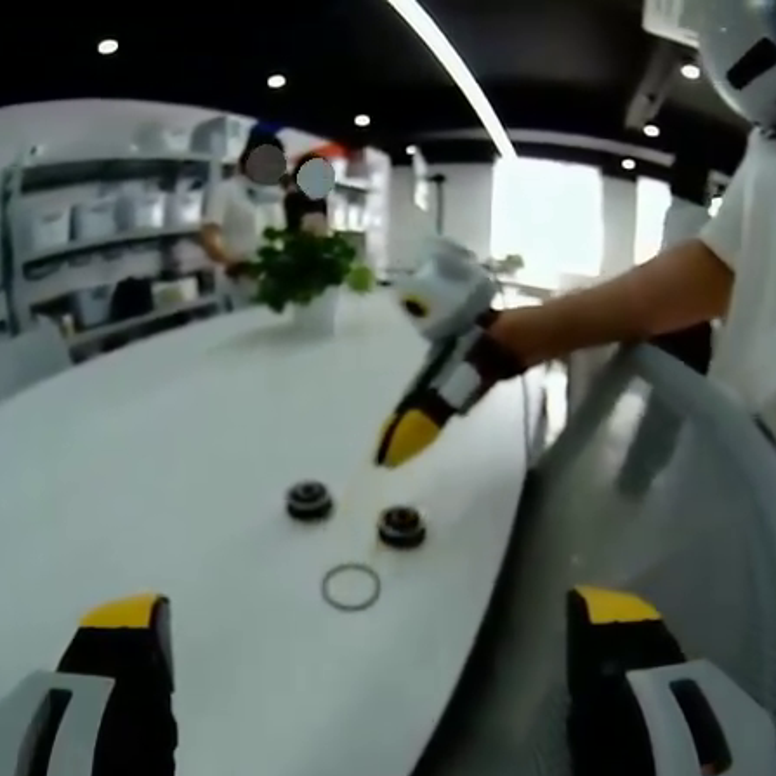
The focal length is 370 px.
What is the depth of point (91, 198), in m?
1.690
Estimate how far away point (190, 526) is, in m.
0.317
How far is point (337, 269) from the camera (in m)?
0.868
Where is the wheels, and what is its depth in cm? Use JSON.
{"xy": [308, 500], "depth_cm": 32.7}
